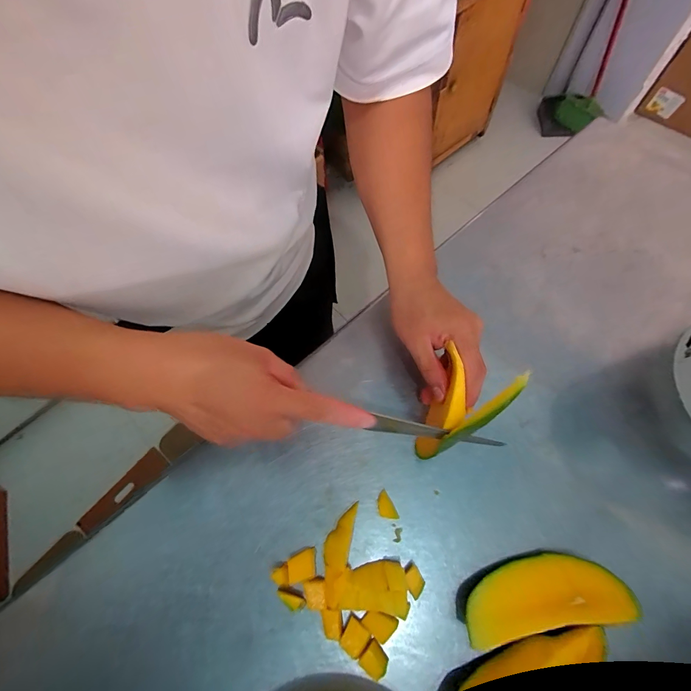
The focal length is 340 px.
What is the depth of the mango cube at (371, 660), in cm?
26.9
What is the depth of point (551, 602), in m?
0.26
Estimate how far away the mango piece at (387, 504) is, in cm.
31.6
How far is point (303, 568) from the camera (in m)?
0.29
